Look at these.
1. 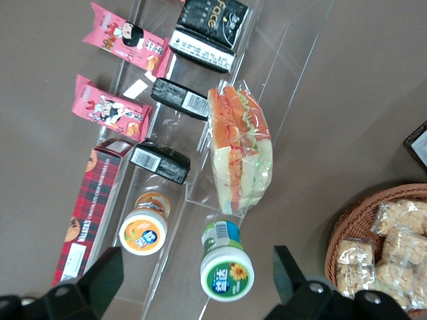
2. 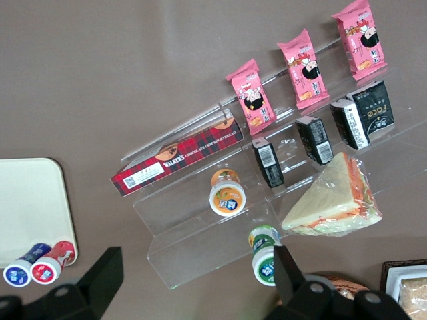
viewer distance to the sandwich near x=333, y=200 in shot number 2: 13 in
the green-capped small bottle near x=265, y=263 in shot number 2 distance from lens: 14 in
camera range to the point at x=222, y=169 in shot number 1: 9 in
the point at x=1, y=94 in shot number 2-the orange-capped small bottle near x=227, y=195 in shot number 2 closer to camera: The orange-capped small bottle near x=227, y=195 in shot number 2
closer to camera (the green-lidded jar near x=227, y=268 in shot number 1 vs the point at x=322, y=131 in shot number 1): The green-lidded jar near x=227, y=268 in shot number 1
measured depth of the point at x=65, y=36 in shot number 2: 19 in
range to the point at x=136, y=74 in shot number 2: 20 in
